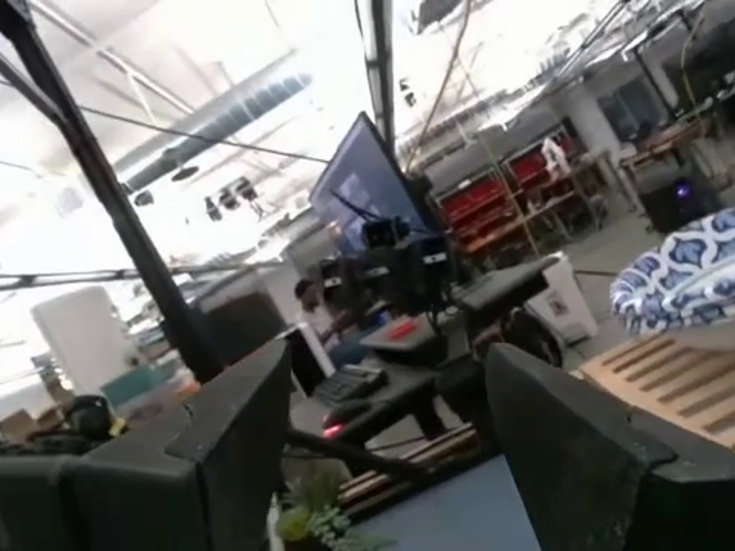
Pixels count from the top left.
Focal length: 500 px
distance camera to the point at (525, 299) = 1.33 metres
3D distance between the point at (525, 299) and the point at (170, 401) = 1.94 metres
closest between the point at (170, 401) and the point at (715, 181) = the point at (170, 401)
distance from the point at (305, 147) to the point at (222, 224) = 1.20 metres
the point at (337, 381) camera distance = 1.49 metres
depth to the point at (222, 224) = 5.19 metres
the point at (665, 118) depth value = 5.06 metres
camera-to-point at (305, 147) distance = 5.19 metres
